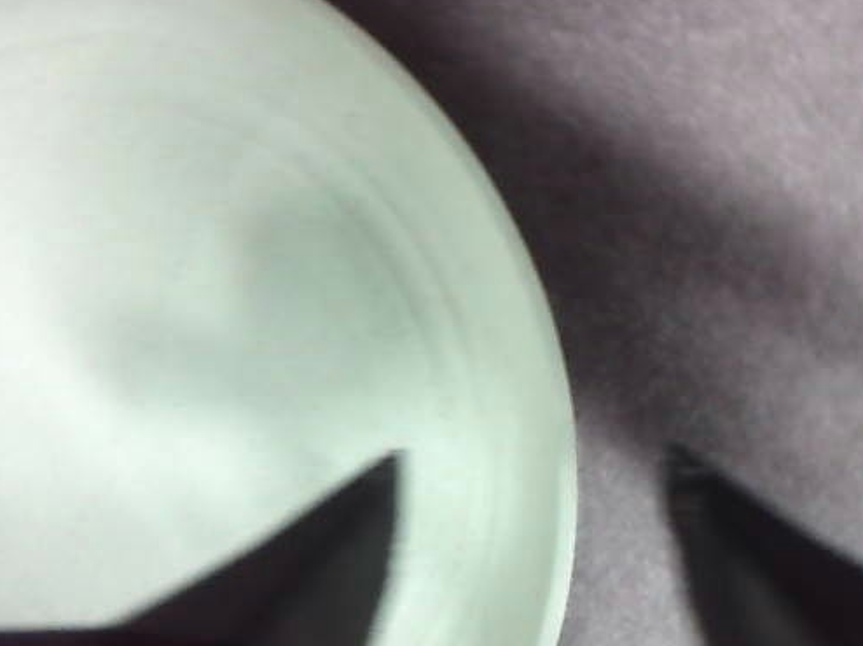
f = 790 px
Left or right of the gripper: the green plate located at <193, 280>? I'd say left.
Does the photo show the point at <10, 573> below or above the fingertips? The point at <10, 573> appears below the fingertips in the photo.
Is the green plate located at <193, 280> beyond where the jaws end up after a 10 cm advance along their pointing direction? no
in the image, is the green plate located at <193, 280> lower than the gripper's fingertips No.
